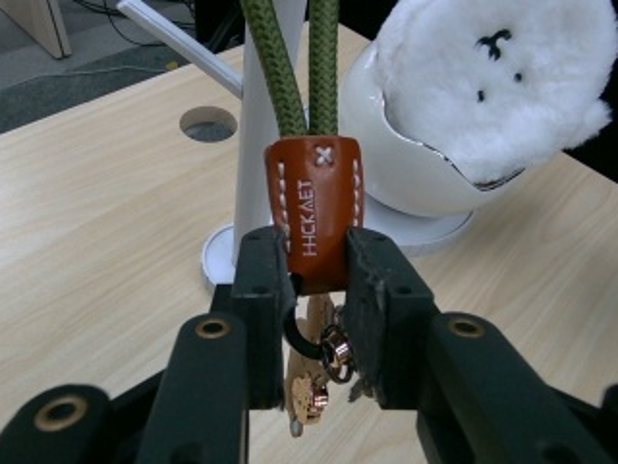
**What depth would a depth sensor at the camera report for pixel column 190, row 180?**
Around 30.7 centimetres.

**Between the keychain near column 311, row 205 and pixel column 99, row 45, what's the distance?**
Close to 174.6 centimetres.

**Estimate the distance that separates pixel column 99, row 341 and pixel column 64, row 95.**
Roughly 137.2 centimetres.

